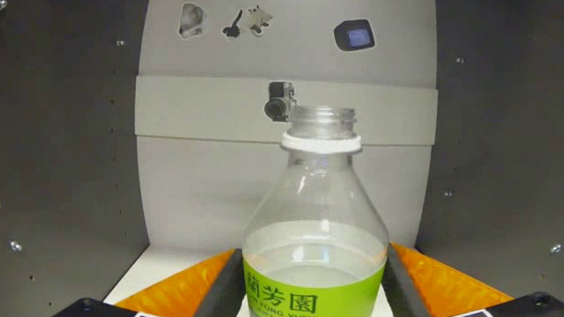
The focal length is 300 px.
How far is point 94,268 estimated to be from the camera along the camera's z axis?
23.1 centimetres

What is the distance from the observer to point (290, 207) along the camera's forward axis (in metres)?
0.120

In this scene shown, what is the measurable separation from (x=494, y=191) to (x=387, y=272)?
0.139m

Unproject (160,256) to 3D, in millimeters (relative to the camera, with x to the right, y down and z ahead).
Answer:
(-157, 147, 337)

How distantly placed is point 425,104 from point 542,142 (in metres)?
0.162

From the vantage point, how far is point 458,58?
0.236m

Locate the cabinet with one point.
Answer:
(30, 87)

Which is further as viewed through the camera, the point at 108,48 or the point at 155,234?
the point at 155,234

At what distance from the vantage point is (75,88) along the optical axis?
0.661ft

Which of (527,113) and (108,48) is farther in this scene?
(108,48)

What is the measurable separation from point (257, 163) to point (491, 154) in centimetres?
23.1

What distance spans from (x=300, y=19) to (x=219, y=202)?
9.99 inches

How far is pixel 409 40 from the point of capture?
0.286 meters

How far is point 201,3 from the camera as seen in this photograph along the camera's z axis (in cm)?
28.8

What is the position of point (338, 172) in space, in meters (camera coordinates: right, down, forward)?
(0.024, 0.007, 0.120)

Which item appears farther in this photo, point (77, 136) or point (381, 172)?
point (381, 172)

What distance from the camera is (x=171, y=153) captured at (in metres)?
0.326

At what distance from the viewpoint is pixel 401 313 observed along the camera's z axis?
3.81 inches
